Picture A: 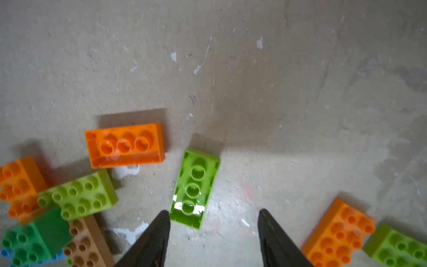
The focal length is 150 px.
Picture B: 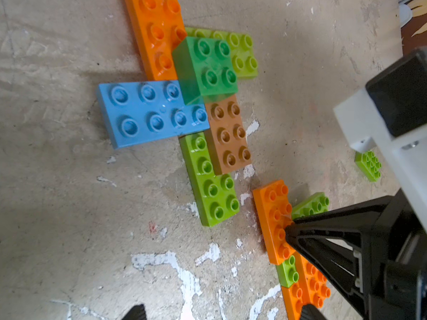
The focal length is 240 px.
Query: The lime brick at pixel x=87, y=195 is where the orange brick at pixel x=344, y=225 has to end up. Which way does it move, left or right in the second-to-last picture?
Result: left
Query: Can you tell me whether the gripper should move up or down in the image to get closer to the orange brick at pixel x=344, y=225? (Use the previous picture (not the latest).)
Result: down
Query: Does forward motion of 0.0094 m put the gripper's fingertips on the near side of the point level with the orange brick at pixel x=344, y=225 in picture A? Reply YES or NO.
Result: YES
